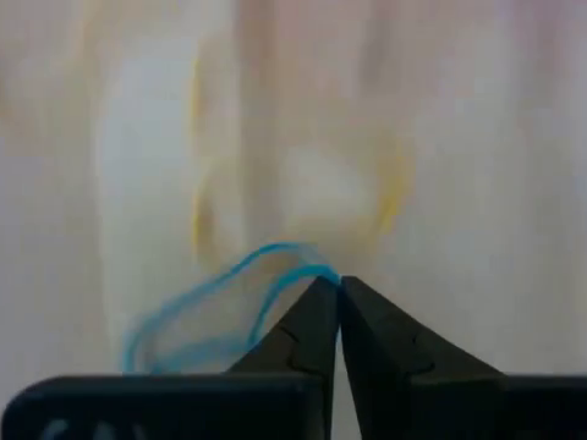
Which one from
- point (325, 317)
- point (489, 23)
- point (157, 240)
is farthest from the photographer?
point (489, 23)

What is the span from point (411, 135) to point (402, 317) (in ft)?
0.258

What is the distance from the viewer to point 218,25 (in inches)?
4.95

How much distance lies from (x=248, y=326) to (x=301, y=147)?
0.197 feet

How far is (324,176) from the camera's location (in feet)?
0.429

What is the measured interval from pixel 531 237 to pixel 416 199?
48mm

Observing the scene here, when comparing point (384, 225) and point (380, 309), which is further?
point (384, 225)

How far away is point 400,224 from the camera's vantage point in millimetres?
135

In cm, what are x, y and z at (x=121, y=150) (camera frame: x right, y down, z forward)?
(-5.1, -2.1, 11.9)

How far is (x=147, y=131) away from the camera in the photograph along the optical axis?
121 mm

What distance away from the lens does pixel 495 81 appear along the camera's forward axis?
0.470 feet

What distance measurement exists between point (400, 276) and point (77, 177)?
106 mm

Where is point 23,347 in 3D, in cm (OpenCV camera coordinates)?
(-7.7, 3.6, 11.3)

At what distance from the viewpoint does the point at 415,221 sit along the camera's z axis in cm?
13.6

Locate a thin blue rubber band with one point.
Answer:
(214, 307)

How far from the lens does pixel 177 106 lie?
0.123m

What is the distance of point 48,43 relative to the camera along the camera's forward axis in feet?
0.382

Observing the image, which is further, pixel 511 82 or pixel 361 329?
pixel 511 82
